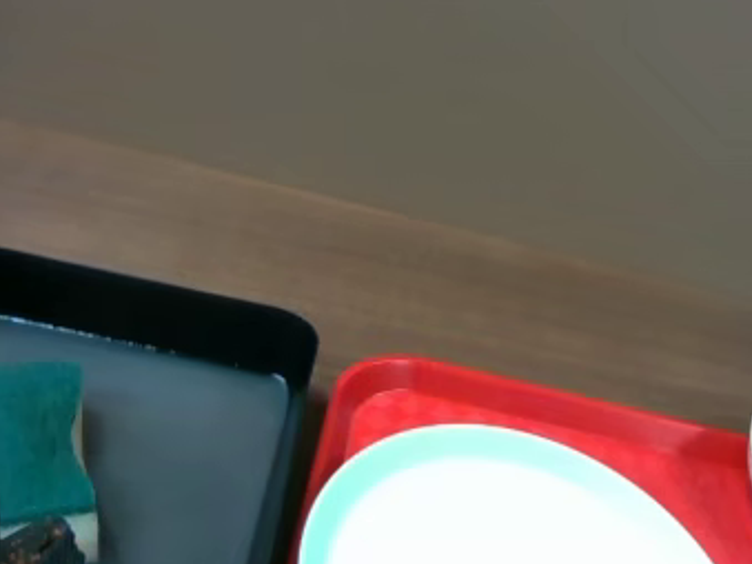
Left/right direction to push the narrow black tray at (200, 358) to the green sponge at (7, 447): left.
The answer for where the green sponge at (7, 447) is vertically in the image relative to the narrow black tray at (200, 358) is down.
